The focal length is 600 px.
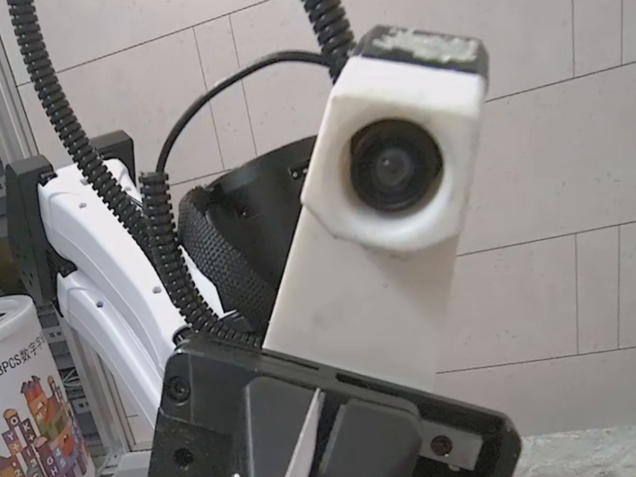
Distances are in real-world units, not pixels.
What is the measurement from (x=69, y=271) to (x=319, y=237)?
0.901 ft

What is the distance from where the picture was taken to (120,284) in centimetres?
34.1

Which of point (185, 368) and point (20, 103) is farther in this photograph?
point (20, 103)

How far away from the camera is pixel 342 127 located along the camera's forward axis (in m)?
0.15

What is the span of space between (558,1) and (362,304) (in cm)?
53.0

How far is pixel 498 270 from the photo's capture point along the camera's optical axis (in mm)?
669

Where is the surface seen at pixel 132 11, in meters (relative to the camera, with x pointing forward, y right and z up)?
(0.651, -0.193, 0.208)

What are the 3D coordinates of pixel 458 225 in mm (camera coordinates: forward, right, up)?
(153, 32, 1)

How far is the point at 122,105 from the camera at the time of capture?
0.67m

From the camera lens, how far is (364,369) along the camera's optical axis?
0.17 meters

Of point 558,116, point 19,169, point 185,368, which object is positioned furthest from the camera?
point 558,116

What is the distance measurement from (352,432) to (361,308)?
3.6 centimetres

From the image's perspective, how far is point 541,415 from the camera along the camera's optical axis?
2.285ft

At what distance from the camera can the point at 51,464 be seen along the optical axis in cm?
61.5

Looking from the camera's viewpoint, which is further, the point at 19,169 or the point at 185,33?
the point at 185,33

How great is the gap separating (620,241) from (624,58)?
15.1 centimetres

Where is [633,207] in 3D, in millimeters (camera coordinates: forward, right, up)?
(644, 291, 18)

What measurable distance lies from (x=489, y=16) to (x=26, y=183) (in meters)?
0.44

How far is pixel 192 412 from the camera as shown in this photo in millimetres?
166

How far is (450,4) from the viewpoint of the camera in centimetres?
62.5

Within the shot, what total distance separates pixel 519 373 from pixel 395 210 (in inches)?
23.32

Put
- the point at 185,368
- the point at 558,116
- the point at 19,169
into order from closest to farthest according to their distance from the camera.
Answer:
the point at 185,368
the point at 19,169
the point at 558,116
